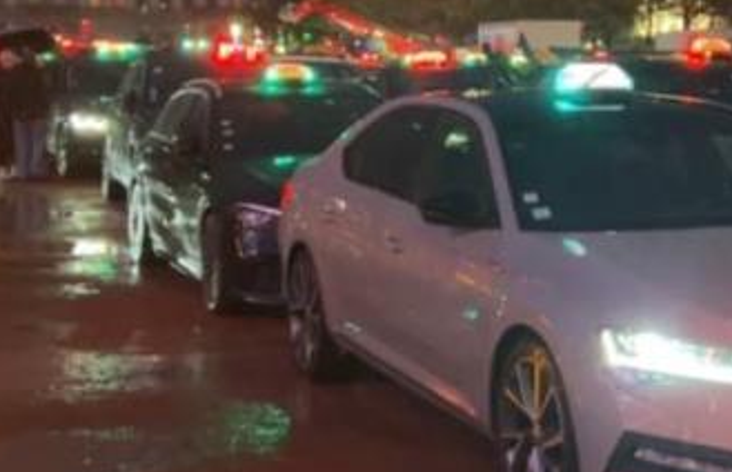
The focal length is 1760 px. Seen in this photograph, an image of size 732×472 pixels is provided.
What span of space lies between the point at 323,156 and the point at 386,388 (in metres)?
1.29

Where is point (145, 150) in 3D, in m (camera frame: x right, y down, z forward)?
(-1.68, -0.66, 13.68)

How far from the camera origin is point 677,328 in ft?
19.2

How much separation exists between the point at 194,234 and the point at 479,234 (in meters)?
5.04

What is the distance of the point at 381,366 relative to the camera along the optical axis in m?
8.18

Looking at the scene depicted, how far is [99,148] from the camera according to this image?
22.9m

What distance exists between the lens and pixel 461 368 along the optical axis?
23.4ft

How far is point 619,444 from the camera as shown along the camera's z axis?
5.91 meters

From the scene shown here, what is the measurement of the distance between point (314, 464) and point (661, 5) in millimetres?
63442

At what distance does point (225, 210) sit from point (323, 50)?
28.6 metres

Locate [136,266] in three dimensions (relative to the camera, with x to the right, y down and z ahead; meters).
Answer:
(-1.77, 0.23, 13.88)

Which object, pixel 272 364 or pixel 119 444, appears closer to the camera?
pixel 119 444

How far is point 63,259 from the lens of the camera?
14571mm

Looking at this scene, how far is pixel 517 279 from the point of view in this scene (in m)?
6.60

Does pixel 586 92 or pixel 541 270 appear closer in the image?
pixel 541 270

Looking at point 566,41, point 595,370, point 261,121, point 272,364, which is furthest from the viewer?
point 566,41

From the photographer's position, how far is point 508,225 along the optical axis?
6.90m

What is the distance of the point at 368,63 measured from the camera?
27.2m

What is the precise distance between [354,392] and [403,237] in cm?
145

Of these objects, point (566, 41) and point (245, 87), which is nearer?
point (245, 87)

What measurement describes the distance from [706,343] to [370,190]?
9.83 ft

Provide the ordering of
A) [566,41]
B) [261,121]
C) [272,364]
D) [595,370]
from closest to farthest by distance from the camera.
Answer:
[595,370], [272,364], [261,121], [566,41]

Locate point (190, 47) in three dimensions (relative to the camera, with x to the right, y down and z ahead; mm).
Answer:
(-2433, -2616, 24648)
